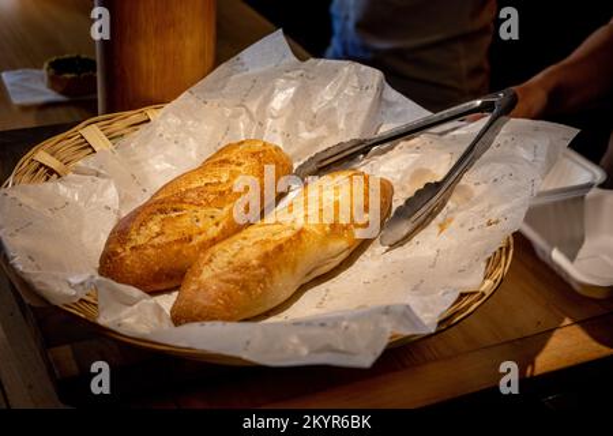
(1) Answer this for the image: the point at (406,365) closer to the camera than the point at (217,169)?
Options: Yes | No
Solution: Yes
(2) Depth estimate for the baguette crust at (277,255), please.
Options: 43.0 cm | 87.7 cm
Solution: 87.7 cm
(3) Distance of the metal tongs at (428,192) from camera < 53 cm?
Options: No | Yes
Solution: No
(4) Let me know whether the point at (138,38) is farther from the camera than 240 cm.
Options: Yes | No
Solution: No
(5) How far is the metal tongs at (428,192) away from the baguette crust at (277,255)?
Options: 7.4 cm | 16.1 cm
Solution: 16.1 cm
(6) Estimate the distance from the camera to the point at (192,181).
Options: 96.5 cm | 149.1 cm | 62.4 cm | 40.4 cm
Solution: 96.5 cm
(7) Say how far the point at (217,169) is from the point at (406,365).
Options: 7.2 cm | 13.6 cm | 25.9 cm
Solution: 25.9 cm
